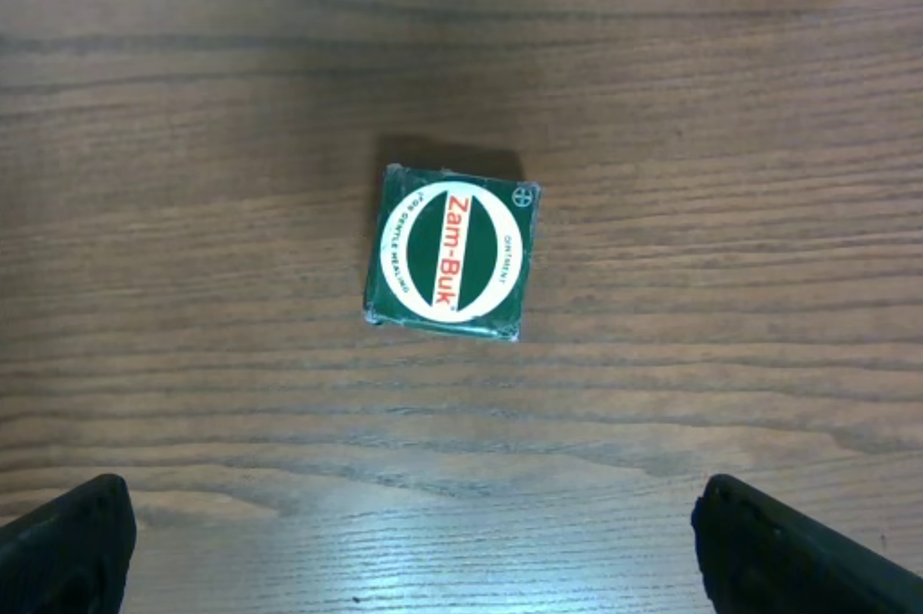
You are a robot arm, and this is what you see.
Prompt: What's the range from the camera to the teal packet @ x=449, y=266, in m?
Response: Around 0.230m

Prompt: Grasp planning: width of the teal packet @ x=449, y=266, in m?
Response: Around 0.061m

